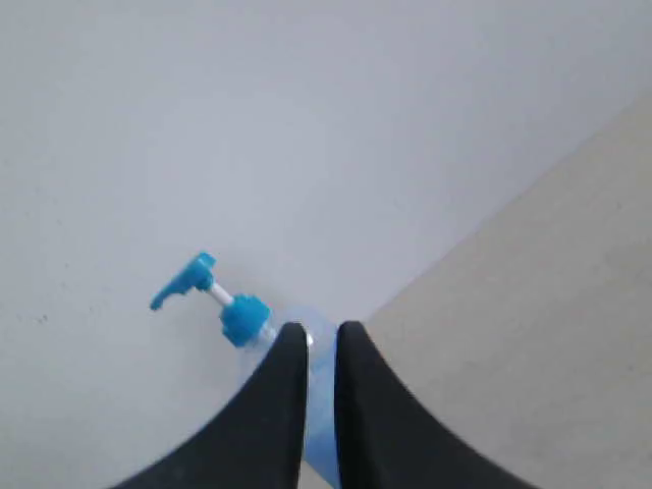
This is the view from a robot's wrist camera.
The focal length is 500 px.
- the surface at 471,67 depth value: 59.5 cm
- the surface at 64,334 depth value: 73.1 cm
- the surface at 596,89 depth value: 60.5 cm
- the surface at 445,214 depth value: 66.5 cm
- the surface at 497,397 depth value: 42.3 cm
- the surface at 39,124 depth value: 61.7 cm
